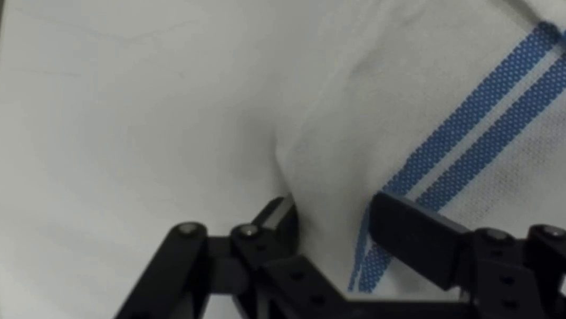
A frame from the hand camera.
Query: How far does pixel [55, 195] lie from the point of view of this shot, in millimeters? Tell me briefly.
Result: In camera coordinates, pixel [55, 195] has a depth of 167 millimeters.
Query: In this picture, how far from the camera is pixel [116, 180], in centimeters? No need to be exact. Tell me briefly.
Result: In camera coordinates, pixel [116, 180] has a depth of 17 centimeters.
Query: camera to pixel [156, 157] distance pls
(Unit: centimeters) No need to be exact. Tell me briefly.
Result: The distance from the camera to pixel [156, 157] is 16 centimeters.
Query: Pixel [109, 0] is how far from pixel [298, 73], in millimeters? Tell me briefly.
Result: Going straight from pixel [298, 73] to pixel [109, 0] covers 81 millimeters.
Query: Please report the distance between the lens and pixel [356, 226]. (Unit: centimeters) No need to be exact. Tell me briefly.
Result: The camera sees pixel [356, 226] at a depth of 16 centimeters.
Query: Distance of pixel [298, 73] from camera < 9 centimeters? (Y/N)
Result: N.
